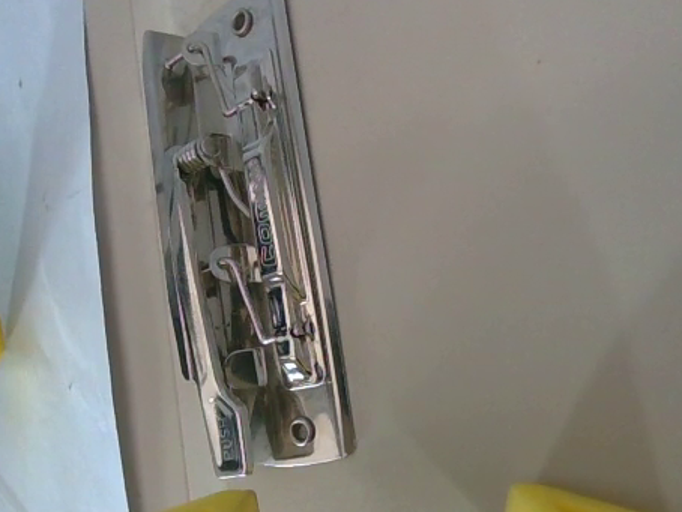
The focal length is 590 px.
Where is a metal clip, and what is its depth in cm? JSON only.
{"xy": [250, 233], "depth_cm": 12.1}
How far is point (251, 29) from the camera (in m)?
0.126
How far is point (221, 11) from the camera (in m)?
0.133
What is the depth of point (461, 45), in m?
0.100
